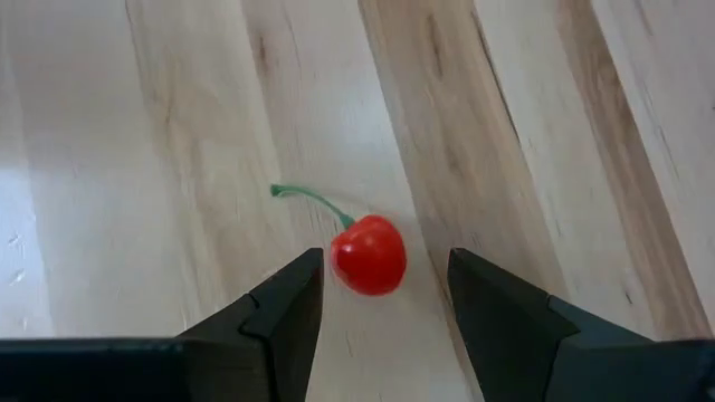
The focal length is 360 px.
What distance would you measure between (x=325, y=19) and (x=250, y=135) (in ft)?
0.18

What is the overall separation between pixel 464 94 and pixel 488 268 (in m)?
0.07

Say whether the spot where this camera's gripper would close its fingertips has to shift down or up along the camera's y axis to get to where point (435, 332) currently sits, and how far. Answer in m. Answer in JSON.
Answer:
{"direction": "down", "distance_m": 0.026}

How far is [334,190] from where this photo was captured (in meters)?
0.13

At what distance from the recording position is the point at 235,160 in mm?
135

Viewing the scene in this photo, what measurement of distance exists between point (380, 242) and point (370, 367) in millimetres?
47

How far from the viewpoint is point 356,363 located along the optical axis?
0.412 feet

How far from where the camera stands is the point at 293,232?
0.432 ft

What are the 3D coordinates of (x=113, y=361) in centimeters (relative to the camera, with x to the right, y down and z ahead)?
(-2.4, 1.5, 3.4)

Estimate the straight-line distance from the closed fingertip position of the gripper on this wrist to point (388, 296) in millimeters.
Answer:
23

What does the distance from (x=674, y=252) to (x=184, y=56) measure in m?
0.20

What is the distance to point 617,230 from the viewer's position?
130mm

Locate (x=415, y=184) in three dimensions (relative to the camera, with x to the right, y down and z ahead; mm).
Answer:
(20, -7, 133)

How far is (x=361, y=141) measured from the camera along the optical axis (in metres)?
0.14

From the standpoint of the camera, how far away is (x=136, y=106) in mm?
139

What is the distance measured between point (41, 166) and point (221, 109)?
2.83 inches

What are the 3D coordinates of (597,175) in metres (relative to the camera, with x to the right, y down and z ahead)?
(0.088, -0.010, 0.132)

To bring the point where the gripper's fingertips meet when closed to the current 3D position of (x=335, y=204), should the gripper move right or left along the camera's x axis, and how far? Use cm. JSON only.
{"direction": "left", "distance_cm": 1.9}

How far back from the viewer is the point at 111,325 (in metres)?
0.13

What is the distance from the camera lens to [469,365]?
0.12 m

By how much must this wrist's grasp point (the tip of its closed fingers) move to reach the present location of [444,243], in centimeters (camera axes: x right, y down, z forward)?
(2.0, -0.5, 2.0)
